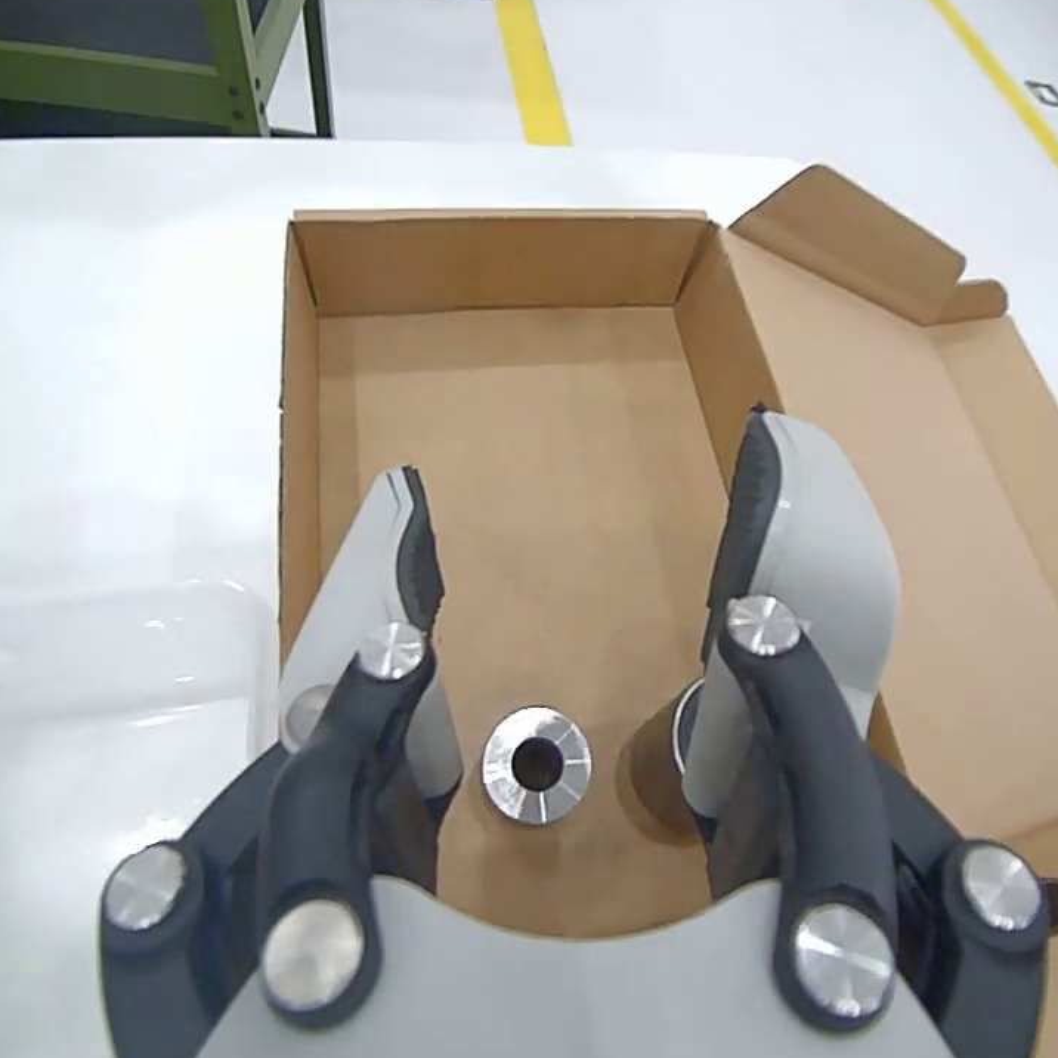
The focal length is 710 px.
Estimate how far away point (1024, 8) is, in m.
2.29
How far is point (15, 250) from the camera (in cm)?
36.8
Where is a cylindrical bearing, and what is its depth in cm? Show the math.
Position in the image: (538, 767)
Opposite edges: (505, 813), (568, 718)
Apparent span = √((568 − 505)² + (813 − 718)²) = 114 px
Real span ≈ 3.7 cm
Depth = focal length × real span / apparent span = 710 × 3.7 / 114 = 23.0 cm
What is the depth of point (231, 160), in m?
0.42
